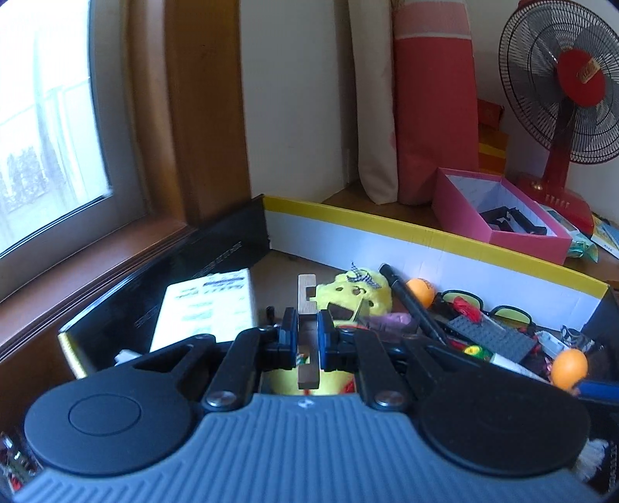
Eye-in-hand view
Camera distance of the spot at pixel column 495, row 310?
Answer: Approx. 28.1 cm.
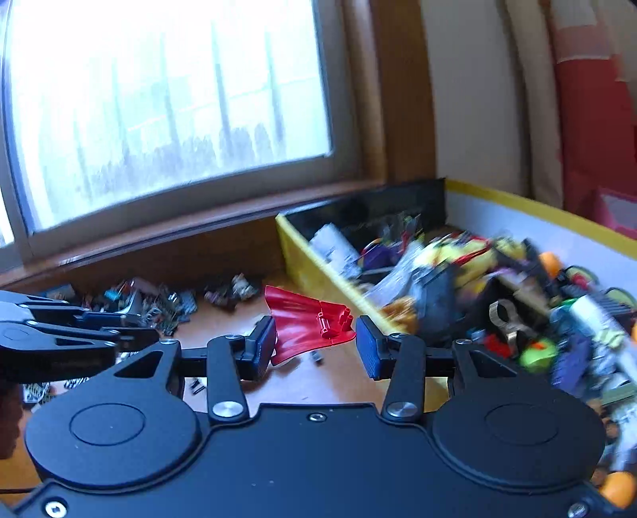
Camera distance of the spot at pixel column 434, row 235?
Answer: Approx. 49.0 cm.
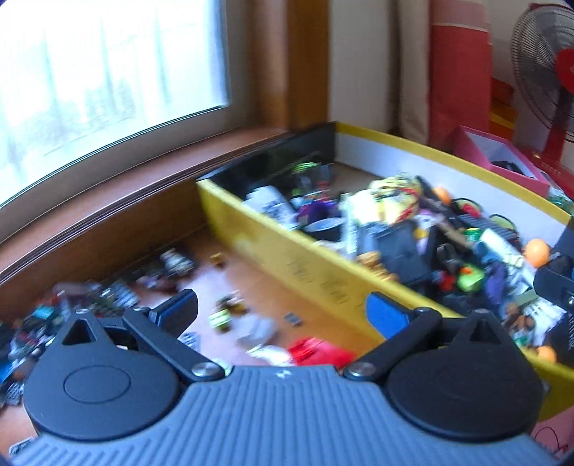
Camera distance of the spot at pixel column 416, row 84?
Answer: Approx. 55.9 cm.
